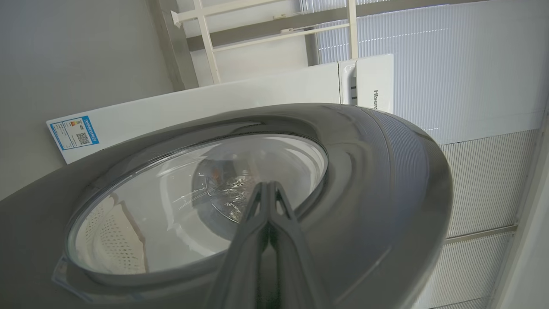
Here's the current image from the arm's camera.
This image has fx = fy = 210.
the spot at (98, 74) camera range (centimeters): 59.3
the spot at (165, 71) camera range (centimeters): 84.1
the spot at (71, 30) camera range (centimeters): 53.2
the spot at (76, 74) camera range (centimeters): 53.2
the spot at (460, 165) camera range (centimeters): 123.7
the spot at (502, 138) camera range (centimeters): 115.9
